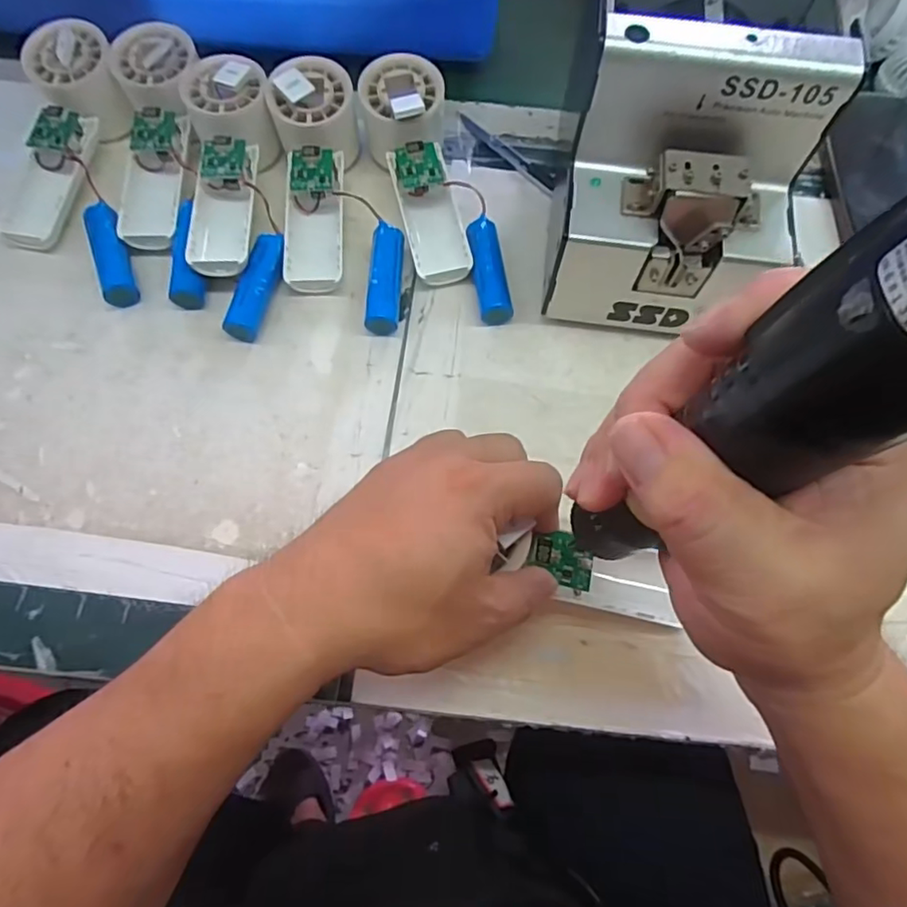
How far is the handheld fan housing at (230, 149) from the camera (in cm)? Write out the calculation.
Opposite edges: (226, 55), (235, 276)
True span: about 15.0 cm
Apparent span = sqrt((235 - 226)^2 + (276 - 55)^2) = 221 px
Focal length: about 580 px
Depth = focal length * true span / apparent span = 580 * 15.0 / 221 = 39.4 cm
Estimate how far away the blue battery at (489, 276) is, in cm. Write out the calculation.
Opposite edges: (477, 217), (499, 325)
True span: about 7.3 cm
Apparent span = sqrt((499 - 477)^2 + (325 - 217)^2) = 110 px
Depth = focal length * true span / apparent span = 580 * 7.3 / 110 = 38.5 cm
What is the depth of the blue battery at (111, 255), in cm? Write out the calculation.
Opposite edges: (96, 202), (125, 307)
True span: about 7.3 cm
Apparent span = sqrt((125 - 96)^2 + (307 - 202)^2) = 109 px
Depth = focal length * true span / apparent span = 580 * 7.3 / 109 = 38.8 cm
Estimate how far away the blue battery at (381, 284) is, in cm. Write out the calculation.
Opposite edges: (389, 224), (379, 336)
True span: about 7.3 cm
Apparent span = sqrt((389 - 379)^2 + (336 - 224)^2) = 112 px
Depth = focal length * true span / apparent span = 580 * 7.3 / 112 = 37.8 cm
